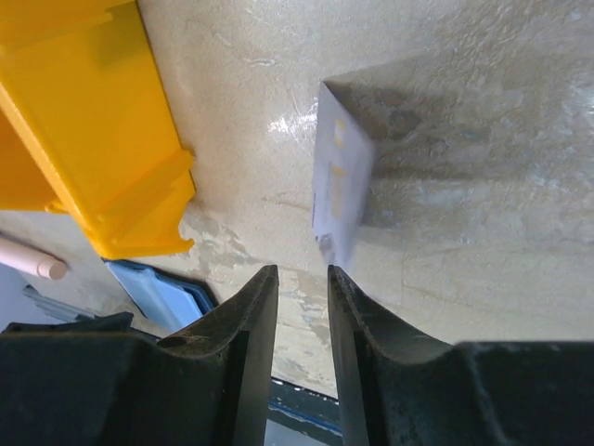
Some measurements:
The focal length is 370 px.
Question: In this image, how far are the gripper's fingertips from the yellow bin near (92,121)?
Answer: About 11.3 cm straight-line.

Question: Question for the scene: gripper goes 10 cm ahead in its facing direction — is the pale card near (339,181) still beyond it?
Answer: nope

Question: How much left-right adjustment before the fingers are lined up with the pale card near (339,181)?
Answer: Looks like 1.8 cm right.

